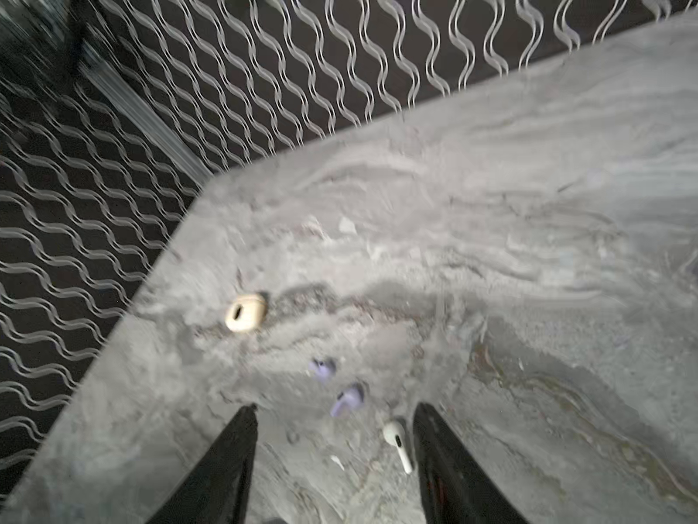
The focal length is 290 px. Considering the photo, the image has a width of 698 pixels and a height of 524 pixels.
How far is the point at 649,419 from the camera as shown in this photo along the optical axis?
18.1cm

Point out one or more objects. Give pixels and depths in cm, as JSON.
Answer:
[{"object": "pale lavender earbud", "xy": [347, 398], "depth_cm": 25.5}, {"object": "white earbud", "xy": [397, 442], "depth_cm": 22.8}]

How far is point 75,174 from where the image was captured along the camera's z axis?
54.4 cm

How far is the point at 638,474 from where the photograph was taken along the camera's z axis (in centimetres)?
17.2

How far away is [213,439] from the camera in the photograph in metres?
0.31

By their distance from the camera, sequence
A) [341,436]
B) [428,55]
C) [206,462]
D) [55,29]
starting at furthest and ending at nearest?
[55,29]
[428,55]
[341,436]
[206,462]

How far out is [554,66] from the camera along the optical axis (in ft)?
1.22

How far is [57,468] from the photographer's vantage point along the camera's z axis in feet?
1.30

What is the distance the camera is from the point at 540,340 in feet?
0.74

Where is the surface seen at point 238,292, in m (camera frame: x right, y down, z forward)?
(-0.164, 0.041, 0.422)

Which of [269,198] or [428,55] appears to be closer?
[428,55]

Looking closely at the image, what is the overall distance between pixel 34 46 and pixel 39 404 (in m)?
0.59

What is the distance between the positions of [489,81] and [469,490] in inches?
19.06

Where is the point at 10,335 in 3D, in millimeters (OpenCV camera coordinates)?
(-564, 114, 459)

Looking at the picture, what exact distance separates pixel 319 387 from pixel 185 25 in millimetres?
603

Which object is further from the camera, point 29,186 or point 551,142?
point 29,186

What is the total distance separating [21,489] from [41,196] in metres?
0.44

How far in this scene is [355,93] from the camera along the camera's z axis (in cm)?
51.8
